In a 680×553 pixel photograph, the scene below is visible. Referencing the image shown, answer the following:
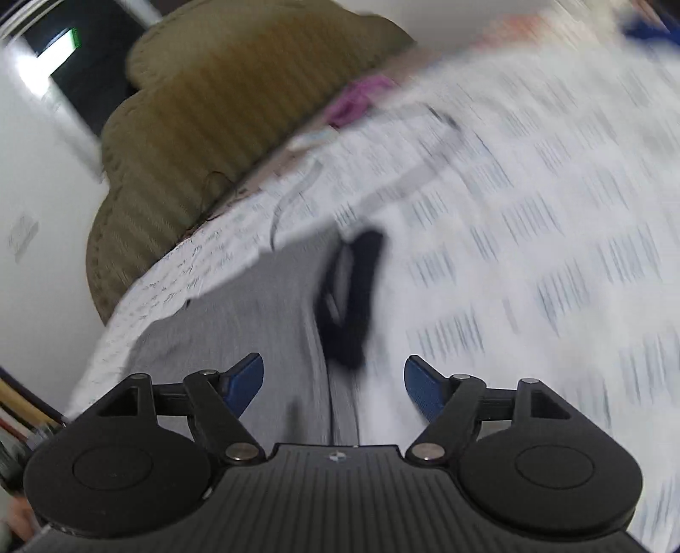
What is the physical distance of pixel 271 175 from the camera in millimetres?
879

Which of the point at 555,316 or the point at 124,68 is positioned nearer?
the point at 555,316

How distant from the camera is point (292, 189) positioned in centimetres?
50.5

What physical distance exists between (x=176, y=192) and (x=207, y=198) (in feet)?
0.390

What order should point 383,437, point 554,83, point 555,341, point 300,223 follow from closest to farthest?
point 555,341 < point 383,437 < point 554,83 < point 300,223

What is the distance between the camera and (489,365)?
0.470ft

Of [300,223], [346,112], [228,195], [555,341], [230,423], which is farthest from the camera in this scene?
[228,195]

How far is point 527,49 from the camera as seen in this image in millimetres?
281

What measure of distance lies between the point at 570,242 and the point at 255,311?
0.277m

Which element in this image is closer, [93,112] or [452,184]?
[452,184]

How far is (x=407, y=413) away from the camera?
0.506 ft

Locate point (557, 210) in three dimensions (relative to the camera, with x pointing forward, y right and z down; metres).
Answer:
(0.173, 0.151, -0.051)

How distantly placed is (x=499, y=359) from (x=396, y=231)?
153 millimetres

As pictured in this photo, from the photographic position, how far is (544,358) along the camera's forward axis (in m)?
0.126

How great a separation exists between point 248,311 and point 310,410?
15.9cm

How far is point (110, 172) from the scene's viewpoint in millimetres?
830

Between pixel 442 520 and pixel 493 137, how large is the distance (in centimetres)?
32.0

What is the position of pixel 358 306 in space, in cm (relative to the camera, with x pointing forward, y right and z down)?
(22.6, 1.6, 1.5)

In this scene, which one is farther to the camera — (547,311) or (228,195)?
(228,195)

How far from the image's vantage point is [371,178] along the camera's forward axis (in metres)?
0.361

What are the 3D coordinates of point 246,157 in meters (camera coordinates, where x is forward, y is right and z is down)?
(1.099, -0.340, -0.486)

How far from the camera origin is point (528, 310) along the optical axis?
147 millimetres

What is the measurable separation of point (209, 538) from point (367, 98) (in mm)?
873
